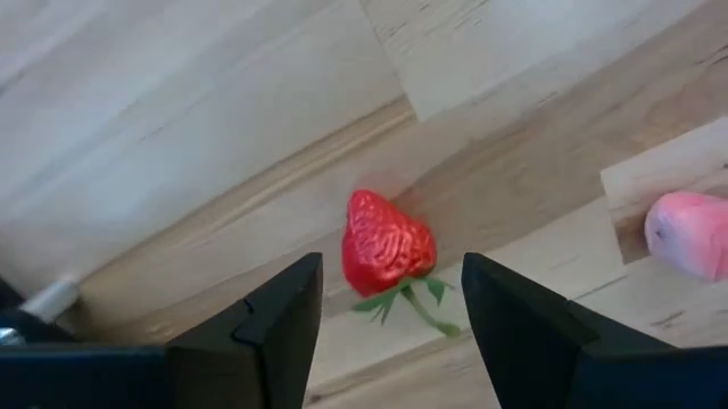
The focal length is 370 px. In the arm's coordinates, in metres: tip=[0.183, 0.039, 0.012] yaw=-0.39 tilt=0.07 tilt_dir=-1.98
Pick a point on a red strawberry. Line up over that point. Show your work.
Red strawberry: at (387, 245)
Where the gripper would land: (401, 271)
Gap right in the image: about -0.004 m
Gap up in the image: about 0.009 m
Image right, in the arm's axes = (cos(yaw), sin(yaw)) = (cos(-0.39), sin(-0.39)) = (0.925, -0.380)
Image up, in the arm's axes = (-sin(yaw), cos(yaw)) = (0.380, 0.925)
Move = gap right * image right + gap up * image up = -0.004 * (0.925, -0.380) + 0.009 * (0.380, 0.925) = (0.000, 0.010) m
Target = tip + move = (0.183, 0.039) + (0.000, 0.010) = (0.183, 0.049) m
Distance to move = sqrt(0.000^2 + 0.010^2) = 0.010 m
Lined up to begin with (within 0.02 m)? 0.010 < 0.02, so yes
